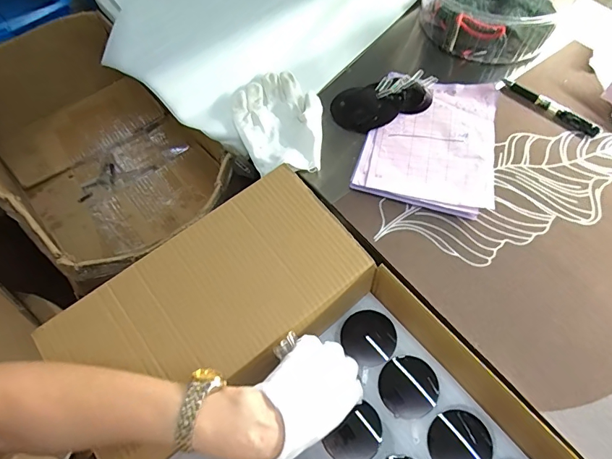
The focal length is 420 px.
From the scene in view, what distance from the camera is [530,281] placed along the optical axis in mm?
443

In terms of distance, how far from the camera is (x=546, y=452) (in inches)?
15.97

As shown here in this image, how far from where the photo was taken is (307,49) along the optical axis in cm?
62.9

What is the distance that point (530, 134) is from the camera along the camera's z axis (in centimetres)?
54.8

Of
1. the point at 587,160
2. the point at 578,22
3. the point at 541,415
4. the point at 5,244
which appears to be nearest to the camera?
the point at 541,415

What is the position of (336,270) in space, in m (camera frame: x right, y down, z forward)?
(0.032, 0.043, 0.439)

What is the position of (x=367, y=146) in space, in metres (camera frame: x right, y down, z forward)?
(0.078, -0.105, 0.531)

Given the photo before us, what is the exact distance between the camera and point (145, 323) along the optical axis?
0.421 m

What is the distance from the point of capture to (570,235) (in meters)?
0.468

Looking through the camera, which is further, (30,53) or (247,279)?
(30,53)

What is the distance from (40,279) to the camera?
1.031m

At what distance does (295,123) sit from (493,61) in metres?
0.323

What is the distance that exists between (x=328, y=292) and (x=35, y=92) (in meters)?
0.742

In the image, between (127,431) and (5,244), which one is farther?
(5,244)

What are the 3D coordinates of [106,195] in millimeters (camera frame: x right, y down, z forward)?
(-315, -53, 661)

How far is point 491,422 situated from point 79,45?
848 mm

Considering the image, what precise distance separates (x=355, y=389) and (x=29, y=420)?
0.269m

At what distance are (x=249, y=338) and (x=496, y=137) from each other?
15.60 inches

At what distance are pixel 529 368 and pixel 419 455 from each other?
14.3cm

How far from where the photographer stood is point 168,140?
0.730 m

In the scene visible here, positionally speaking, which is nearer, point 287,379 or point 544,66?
point 287,379

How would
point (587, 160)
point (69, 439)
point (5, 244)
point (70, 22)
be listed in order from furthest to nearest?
1. point (5, 244)
2. point (70, 22)
3. point (587, 160)
4. point (69, 439)

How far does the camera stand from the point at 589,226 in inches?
18.68
